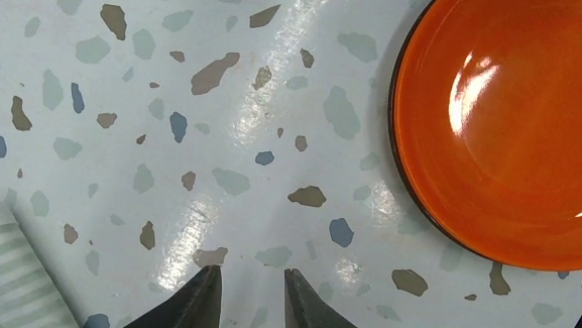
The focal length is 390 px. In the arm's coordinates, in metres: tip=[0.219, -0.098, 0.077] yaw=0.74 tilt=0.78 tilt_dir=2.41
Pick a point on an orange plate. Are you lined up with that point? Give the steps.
Orange plate: at (490, 99)
Going straight down, the gripper lands at: (269, 248)
Error right in the picture ≈ 0.111 m
Error up in the picture ≈ 0.077 m
Picture right, in the arm's axes = (cos(yaw), sin(yaw)) = (cos(0.74), sin(0.74)) = (0.738, 0.674)
Picture up, in the arm's axes = (-sin(yaw), cos(yaw)) = (-0.674, 0.738)
Move = error right × picture right + error up × picture up = 0.111 × (0.738, 0.674) + 0.077 × (-0.674, 0.738) = (0.030, 0.132) m
Target = tip + move = (0.219, -0.098) + (0.030, 0.132) = (0.249, 0.034) m
Length of the move = √(0.030² + 0.132²) = 0.135 m
Lined up (within 0.02 m)? 0.135 ≥ 0.02, so no
